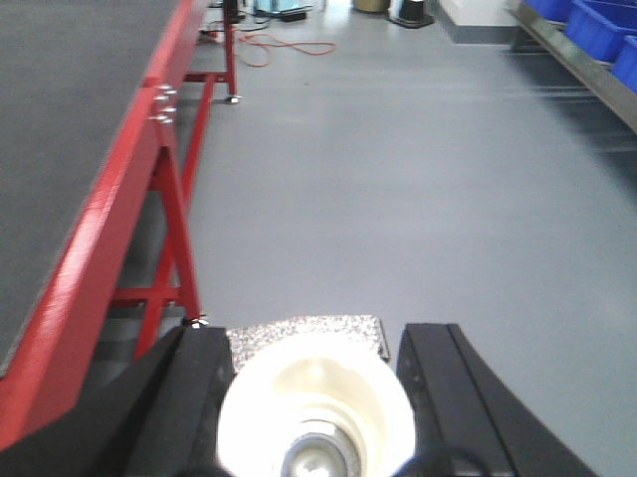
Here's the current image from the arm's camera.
the spot at pixel [306, 287] distance from the white round valve seen at [316, 397] (meters): 1.29
how much farther the spot at pixel [376, 334] is than the white round valve seen at [316, 397] (meters): 0.48
camera range to the spot at pixel [365, 118] (meters): 2.29
nearer of the spot at pixel [483, 334] and the spot at pixel [311, 344]: spot at pixel [311, 344]
the spot at pixel [624, 252]/the spot at pixel [543, 335] farther from lens: spot at pixel [624, 252]
camera range to the spot at pixel [306, 287] (meters): 1.52
measured distance the spot at pixel [311, 344] to the spot at pixel [543, 335] (meters): 1.47
